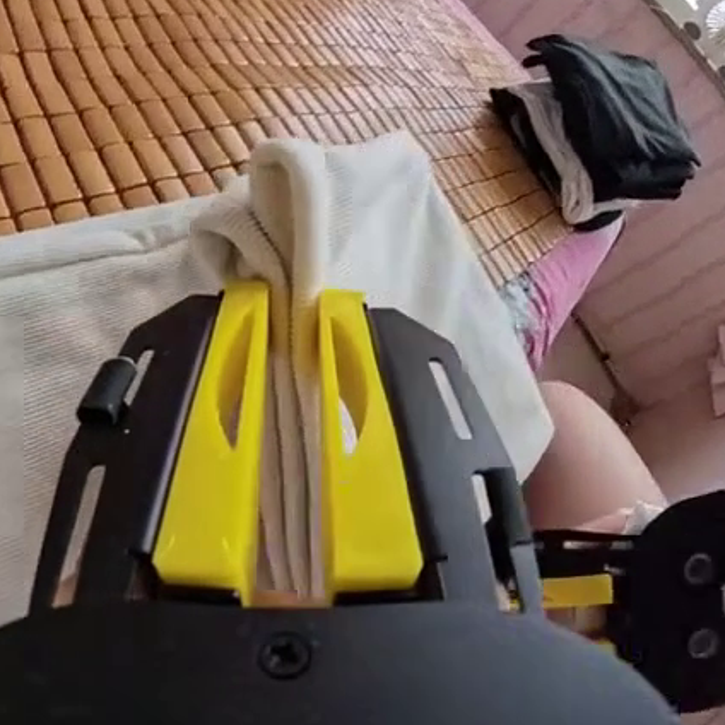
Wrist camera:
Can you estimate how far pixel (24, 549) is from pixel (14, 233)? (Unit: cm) 14.1 centimetres
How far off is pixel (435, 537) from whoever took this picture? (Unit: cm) 7.2 centimetres
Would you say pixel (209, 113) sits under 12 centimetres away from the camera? no
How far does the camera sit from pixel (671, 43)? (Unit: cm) 99.3 centimetres
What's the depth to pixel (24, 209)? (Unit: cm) 20.5 centimetres
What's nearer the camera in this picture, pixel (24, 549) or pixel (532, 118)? pixel (24, 549)
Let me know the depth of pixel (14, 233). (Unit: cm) 18.1 centimetres
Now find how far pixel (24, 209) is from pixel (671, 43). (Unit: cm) 152.4 centimetres
